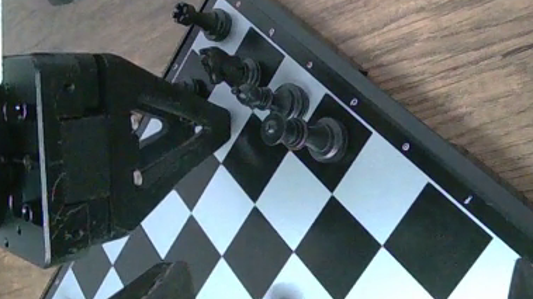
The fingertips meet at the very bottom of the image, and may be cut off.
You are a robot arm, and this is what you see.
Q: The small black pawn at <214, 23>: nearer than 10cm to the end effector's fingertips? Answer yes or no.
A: No
